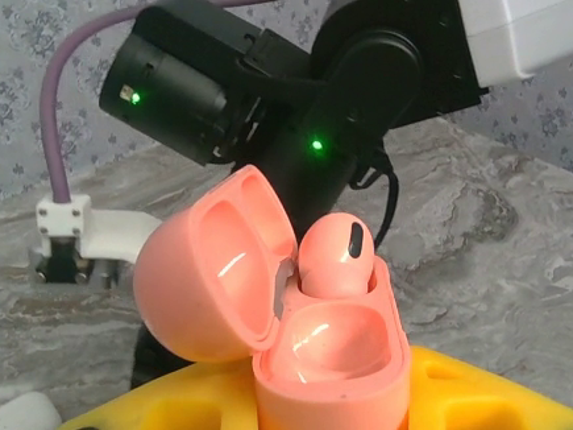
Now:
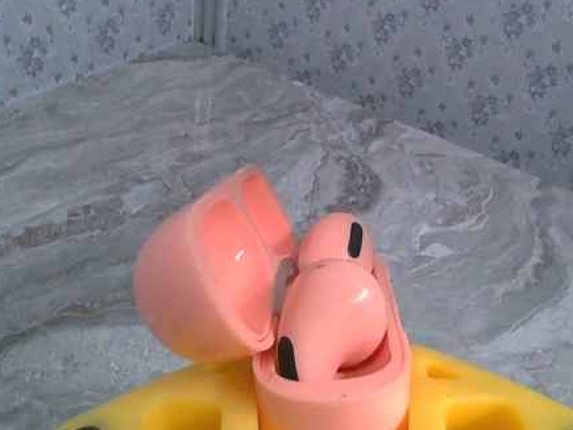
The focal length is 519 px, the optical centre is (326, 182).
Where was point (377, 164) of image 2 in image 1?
[515, 198]
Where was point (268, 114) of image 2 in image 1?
[412, 147]
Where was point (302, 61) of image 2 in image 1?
hidden
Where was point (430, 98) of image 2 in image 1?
out of view
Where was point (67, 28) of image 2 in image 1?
hidden
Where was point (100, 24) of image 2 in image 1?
hidden
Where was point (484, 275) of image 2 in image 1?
out of view
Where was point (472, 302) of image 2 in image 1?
out of view
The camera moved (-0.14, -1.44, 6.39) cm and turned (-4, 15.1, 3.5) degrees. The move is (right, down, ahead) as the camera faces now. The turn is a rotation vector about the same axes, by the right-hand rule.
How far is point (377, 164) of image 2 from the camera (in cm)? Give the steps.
In image 1: (515, 198)
Lens distortion: small
With the camera's turn undone = (515, 198) rotated by (4, -15.1, -3.5) degrees = (370, 155)
Disparity in y = 155 − 164 = -9 px, too small to triangulate
Estimated depth ≈ 62.5 cm
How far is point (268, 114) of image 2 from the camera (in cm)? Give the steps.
In image 1: (412, 147)
Lens distortion: small
With the camera's turn undone = (412, 147) rotated by (4, -15.1, -3.5) degrees = (271, 110)
Disparity in y = 110 − 114 = -4 px, too small to triangulate
Estimated depth ≈ 68.0 cm
